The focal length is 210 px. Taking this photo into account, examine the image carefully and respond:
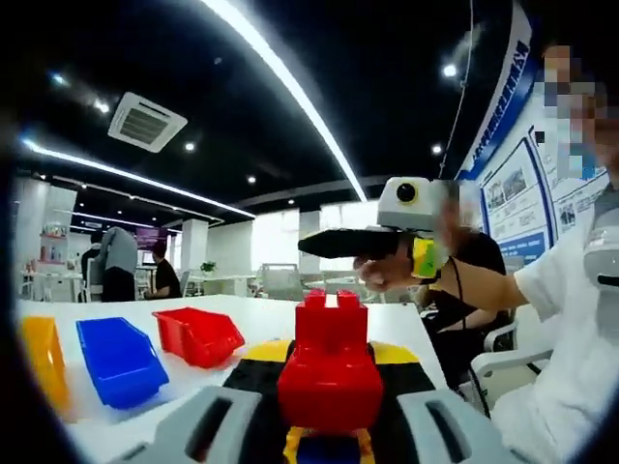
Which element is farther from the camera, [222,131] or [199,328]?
[222,131]

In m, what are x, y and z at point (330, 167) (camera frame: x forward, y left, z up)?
(3.545, -0.119, 1.460)

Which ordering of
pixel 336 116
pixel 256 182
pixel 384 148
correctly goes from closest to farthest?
1. pixel 336 116
2. pixel 384 148
3. pixel 256 182

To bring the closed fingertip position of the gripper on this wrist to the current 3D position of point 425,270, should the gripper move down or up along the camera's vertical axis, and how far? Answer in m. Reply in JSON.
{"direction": "up", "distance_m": 0.037}

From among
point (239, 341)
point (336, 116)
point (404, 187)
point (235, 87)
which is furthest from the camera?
point (336, 116)

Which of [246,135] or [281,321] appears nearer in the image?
[281,321]

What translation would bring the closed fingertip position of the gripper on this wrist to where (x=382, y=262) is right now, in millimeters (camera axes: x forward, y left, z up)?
(122, -75, 32)

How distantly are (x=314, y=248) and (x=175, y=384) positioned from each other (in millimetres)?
284

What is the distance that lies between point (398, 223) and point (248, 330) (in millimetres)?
481

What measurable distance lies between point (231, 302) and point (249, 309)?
24.0 centimetres

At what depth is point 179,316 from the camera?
0.351 m

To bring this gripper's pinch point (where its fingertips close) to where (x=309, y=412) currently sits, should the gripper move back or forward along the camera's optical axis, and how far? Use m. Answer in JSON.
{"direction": "back", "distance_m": 0.069}

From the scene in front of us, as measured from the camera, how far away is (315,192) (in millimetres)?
4224

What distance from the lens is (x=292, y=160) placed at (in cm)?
325.5

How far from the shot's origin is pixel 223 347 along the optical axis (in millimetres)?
295

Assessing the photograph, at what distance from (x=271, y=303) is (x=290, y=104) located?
2181 mm

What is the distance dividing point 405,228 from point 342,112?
8.147 feet

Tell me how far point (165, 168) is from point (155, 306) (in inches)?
131.91

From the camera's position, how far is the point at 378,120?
7.310ft

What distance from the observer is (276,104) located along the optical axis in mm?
1913

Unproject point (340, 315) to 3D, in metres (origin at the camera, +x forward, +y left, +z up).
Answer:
(0.079, -0.007, -0.027)

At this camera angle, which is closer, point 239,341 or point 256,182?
point 239,341

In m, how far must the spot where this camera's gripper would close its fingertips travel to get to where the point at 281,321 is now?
0.550

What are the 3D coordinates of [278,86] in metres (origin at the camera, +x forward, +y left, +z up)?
(1.627, 0.483, 1.703)

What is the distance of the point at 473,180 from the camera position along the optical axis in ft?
7.470

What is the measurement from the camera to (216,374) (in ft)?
0.807

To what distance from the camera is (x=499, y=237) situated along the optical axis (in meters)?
1.671
